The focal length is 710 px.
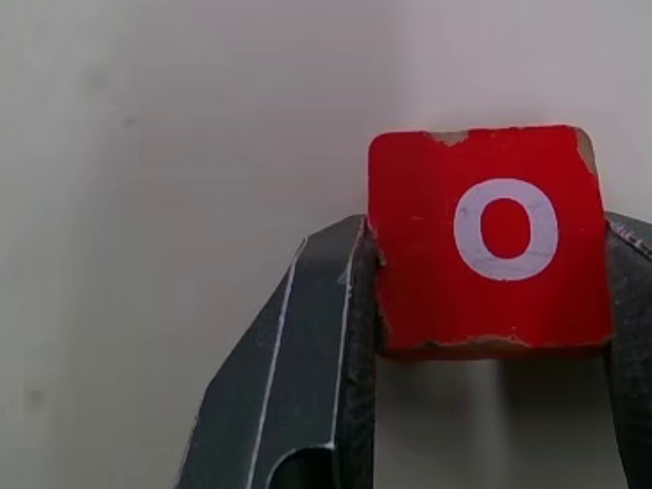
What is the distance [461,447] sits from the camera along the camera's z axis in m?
0.095

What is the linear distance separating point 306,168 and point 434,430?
43 mm

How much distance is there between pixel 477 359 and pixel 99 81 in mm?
79

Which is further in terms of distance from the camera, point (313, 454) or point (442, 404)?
point (442, 404)

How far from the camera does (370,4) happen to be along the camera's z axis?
12.0 centimetres

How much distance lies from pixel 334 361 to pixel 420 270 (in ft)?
0.100

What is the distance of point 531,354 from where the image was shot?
9.5cm

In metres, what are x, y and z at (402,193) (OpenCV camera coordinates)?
(0.011, -0.007, 0.099)

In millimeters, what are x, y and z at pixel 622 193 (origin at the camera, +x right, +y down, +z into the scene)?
(44, -8, 102)

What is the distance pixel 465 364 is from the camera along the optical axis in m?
0.099

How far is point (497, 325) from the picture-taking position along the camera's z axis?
0.304 ft

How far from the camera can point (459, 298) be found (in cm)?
9.4

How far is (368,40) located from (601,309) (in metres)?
0.058

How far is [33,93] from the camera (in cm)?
12.2

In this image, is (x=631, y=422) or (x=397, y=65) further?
(x=397, y=65)

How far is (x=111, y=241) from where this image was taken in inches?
4.40

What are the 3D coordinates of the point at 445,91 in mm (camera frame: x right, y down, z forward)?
(19, -25, 112)

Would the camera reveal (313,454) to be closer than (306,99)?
Yes

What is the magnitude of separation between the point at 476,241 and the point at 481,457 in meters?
0.029

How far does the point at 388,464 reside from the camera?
95 mm
